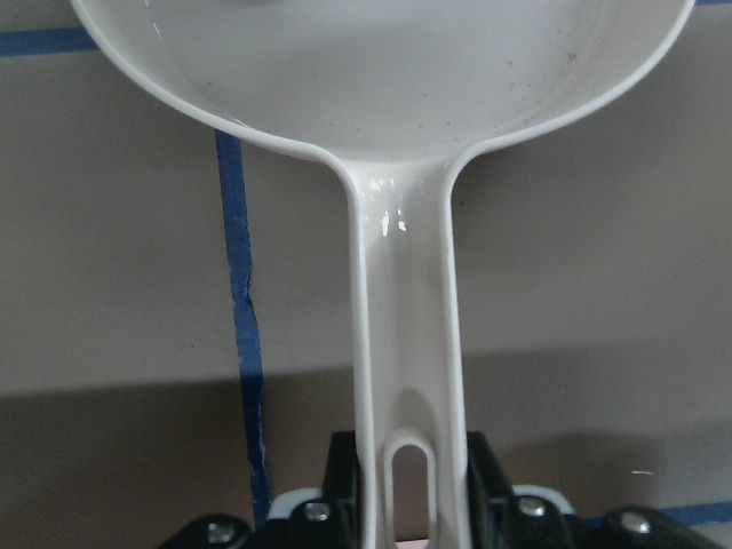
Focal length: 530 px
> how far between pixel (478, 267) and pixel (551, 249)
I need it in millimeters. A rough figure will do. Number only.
33
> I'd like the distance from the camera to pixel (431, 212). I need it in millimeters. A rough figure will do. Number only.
160
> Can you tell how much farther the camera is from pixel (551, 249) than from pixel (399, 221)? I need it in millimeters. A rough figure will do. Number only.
76
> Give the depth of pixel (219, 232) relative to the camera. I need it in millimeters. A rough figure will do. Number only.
236
